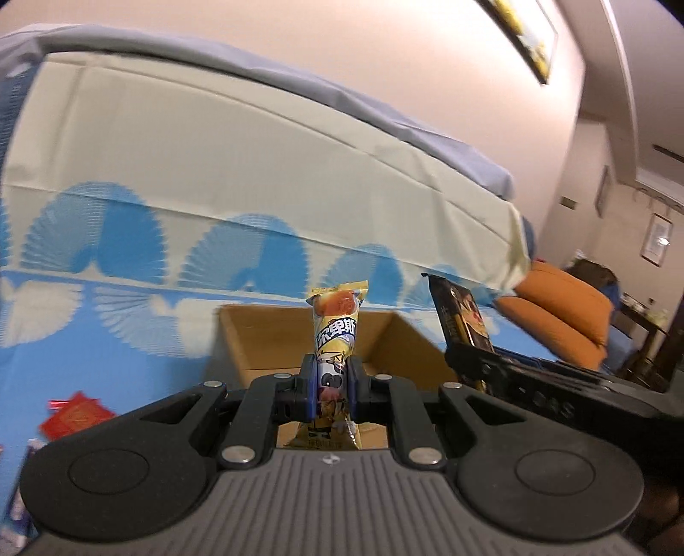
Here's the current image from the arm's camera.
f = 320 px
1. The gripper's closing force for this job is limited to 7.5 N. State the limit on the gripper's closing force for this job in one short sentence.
The gripper's closing force is limited to 7.5 N.
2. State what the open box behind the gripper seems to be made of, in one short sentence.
The box seems to be made of brown cardboard.
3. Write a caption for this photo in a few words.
Robot grippers holding packets in a bedroom
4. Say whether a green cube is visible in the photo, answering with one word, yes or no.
No
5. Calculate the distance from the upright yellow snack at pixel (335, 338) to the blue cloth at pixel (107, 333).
about 427 millimeters
